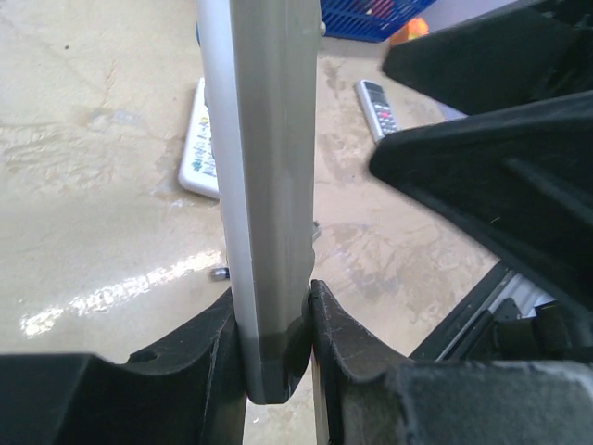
| camera depth of pixel (102, 183) | 12 in |
| distance camera to pixel (523, 291) | 25 in |
| pixel (473, 336) depth | 20 in |
